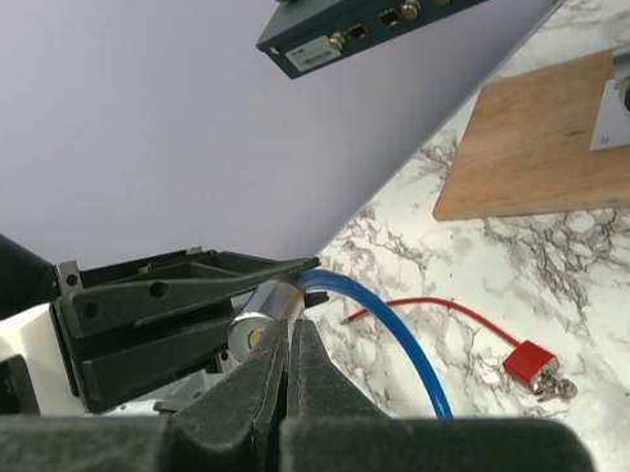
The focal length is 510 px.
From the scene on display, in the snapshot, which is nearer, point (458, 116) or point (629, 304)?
point (629, 304)

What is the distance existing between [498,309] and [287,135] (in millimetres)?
377

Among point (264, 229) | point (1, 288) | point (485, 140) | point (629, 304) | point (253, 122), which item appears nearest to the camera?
point (1, 288)

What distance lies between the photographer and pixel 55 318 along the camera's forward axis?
0.247 meters

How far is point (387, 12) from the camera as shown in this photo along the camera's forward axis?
0.335 metres

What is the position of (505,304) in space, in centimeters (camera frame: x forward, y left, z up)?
(48.9, -18.7, -6.7)

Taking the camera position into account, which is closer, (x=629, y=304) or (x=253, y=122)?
(x=629, y=304)

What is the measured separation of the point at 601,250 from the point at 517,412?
6.59 inches

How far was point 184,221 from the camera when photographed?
0.714 metres

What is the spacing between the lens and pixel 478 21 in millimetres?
747

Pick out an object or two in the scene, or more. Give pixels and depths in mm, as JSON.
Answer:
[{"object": "small red padlock", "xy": [530, 364], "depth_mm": 415}]

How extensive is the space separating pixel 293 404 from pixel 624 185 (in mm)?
485

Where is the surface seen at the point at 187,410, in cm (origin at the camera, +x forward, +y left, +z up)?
(8.3, 2.2, -2.9)

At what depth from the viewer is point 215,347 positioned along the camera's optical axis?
0.830 ft

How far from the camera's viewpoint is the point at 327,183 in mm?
766

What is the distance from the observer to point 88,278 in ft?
0.855

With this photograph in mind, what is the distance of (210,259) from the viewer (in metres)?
0.299

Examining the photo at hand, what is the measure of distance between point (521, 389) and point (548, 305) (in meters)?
0.083
